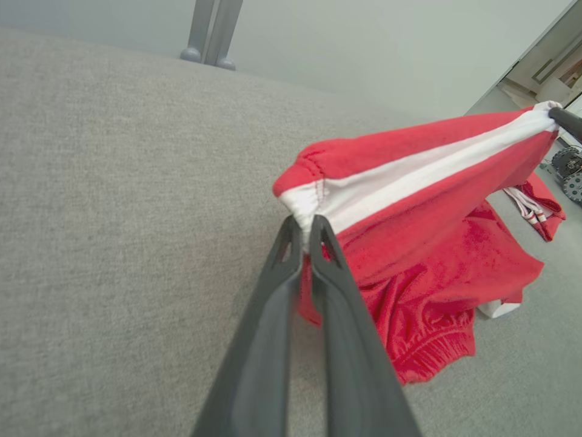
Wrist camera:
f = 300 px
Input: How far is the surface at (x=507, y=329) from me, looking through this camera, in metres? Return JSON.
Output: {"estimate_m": 0.261}
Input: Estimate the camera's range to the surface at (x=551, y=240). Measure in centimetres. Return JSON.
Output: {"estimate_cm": 43.4}
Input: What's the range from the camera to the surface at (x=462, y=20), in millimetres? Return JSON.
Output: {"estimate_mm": 724}
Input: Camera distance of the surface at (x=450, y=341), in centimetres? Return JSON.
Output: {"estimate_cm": 19.7}
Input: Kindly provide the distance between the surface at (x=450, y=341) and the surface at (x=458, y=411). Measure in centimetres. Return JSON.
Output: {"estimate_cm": 4.7}
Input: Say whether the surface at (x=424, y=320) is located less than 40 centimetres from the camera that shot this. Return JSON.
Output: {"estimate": true}
